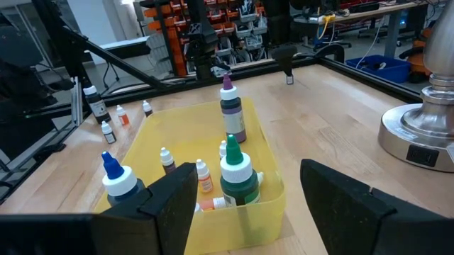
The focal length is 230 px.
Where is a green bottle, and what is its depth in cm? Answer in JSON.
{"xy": [240, 187], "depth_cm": 19.7}
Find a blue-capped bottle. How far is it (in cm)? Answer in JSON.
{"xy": [123, 185], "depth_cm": 20.9}
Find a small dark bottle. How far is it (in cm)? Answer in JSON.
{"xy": [95, 101], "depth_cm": 55.7}
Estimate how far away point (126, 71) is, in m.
0.659
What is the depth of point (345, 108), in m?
0.445
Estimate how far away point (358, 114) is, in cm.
41.9
